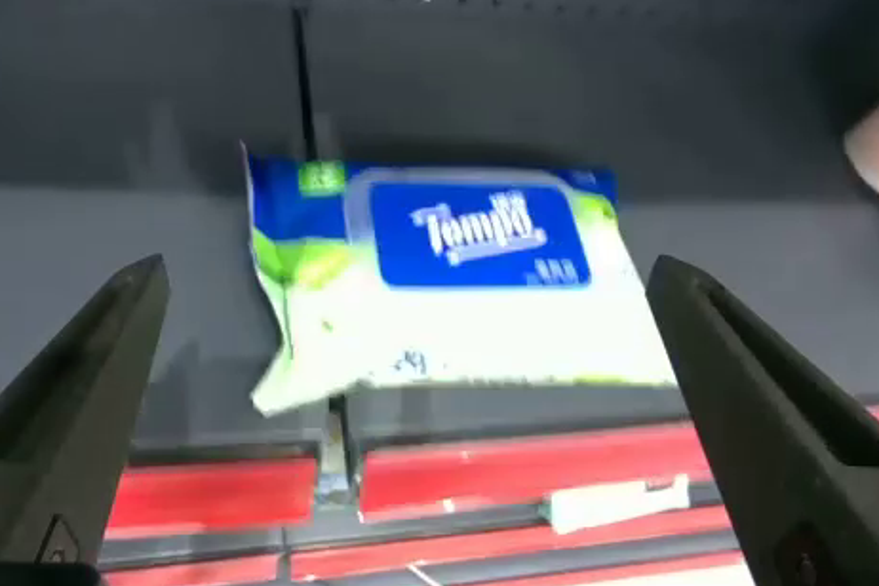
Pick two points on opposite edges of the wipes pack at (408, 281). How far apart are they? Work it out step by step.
Actual size ≈ 17.3 cm
Edges: (262, 285), (637, 275)
Size in pixels = √((637 - 262)² + (285 - 275)²) = 375 px
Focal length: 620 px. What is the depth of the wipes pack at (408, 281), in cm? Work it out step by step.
Distance from the camera = focal length · actual size / size in pixels = 620 · 17.3 / 375 = 28.6 cm
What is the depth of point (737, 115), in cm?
43.6
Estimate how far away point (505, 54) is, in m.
0.419
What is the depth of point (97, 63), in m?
0.353
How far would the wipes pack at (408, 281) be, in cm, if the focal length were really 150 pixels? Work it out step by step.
Distance from the camera = focal length · actual size / size in pixels = 150 · 17.3 / 375 = 6.9 cm
